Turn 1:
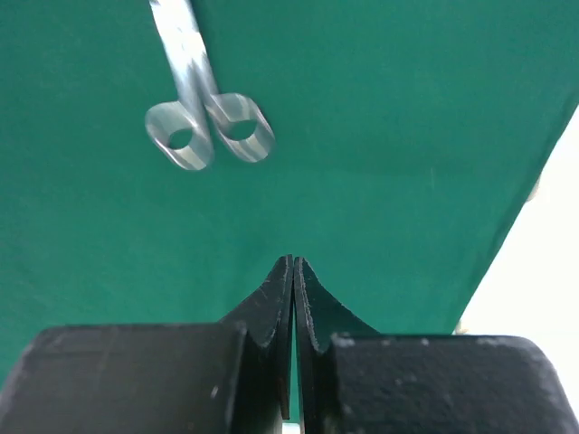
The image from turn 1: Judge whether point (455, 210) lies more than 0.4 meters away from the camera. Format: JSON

{"value": false}

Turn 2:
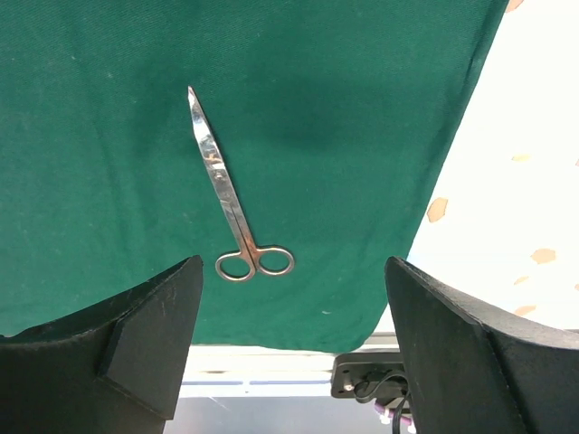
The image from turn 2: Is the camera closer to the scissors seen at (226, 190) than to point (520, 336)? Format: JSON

{"value": false}

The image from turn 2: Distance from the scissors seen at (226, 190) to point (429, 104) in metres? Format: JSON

{"value_m": 0.117}

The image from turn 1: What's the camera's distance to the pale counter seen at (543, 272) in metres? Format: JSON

{"value_m": 0.235}

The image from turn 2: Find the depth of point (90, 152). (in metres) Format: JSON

{"value_m": 0.187}

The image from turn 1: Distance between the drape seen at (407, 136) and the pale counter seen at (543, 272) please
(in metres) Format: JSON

{"value_m": 0.141}

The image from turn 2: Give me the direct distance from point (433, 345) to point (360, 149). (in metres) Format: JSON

{"value_m": 0.119}

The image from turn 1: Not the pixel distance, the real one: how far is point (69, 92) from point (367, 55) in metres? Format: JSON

{"value_m": 0.148}

